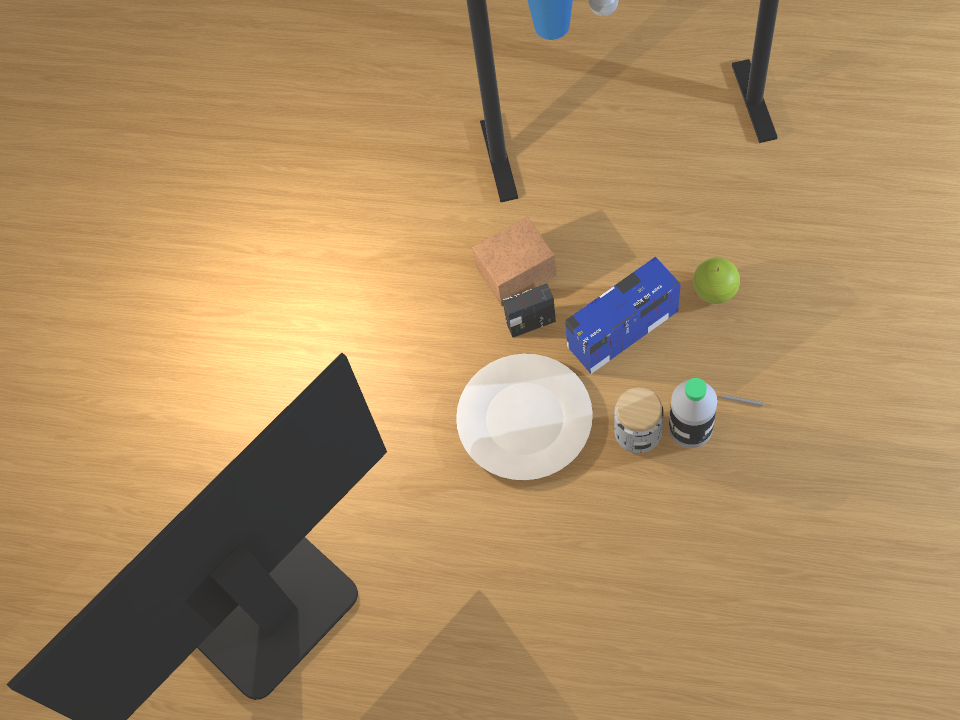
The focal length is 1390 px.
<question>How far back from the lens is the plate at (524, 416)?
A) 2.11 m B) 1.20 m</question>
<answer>A) 2.11 m</answer>
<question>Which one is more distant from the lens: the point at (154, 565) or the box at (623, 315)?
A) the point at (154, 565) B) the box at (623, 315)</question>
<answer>B) the box at (623, 315)</answer>
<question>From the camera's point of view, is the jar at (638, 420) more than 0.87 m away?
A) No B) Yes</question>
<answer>B) Yes</answer>
